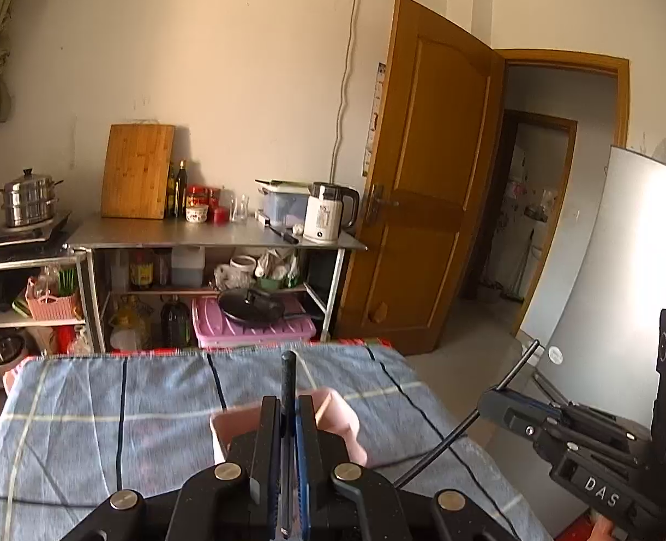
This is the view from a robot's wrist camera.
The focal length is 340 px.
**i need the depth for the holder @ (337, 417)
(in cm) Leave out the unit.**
35.6

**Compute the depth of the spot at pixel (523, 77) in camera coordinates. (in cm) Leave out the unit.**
245.2

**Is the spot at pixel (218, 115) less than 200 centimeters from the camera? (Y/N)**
Y

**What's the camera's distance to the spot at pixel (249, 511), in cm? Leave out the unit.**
6.1

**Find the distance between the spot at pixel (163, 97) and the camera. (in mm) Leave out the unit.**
1257

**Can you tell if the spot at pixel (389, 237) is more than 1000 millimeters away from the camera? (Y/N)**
Y

